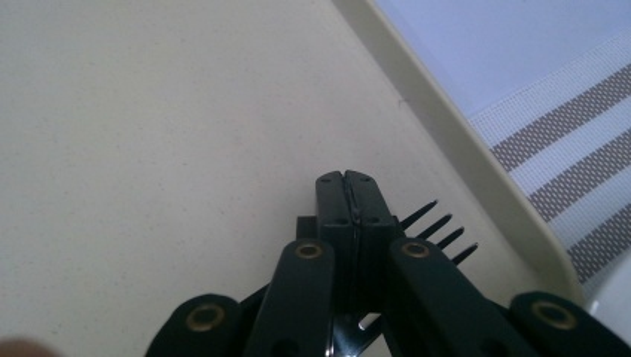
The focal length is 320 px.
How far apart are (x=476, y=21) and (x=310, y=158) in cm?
11.1

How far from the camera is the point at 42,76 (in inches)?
5.09

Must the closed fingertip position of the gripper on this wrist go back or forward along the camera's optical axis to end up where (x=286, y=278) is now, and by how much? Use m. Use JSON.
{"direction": "back", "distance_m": 0.050}

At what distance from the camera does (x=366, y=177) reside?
101 millimetres

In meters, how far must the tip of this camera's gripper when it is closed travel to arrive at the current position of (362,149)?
0.03

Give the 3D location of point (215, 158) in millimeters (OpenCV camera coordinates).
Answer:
(-38, -8, 123)

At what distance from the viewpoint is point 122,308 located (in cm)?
10.6

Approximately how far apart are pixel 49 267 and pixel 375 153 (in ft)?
0.40

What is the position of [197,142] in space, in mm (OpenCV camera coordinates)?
(-45, -14, 125)

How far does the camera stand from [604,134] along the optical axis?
0.14 m

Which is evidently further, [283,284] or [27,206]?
[27,206]

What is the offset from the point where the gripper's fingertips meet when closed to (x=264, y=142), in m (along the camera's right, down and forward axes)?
(-0.029, -0.021, 0.014)

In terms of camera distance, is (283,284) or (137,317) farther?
(137,317)

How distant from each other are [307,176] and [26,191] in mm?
101

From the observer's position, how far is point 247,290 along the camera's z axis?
0.360 ft

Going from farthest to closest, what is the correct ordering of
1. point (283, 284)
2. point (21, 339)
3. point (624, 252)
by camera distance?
point (624, 252) > point (21, 339) > point (283, 284)

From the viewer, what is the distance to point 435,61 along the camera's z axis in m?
0.15

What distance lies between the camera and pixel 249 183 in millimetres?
121

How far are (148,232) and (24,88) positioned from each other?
0.08 meters

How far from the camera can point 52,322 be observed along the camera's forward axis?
102mm

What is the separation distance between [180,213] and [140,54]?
0.07m

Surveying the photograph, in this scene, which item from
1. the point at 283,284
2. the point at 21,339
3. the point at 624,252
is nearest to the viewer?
the point at 283,284

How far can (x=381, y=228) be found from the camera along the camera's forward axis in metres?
0.08

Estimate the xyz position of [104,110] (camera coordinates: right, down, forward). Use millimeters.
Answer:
(-83, -27, 127)

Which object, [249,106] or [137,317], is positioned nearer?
[137,317]

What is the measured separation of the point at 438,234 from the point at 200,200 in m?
0.09

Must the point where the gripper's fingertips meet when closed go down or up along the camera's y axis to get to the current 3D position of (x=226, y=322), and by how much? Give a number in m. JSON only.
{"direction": "down", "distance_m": 0.018}
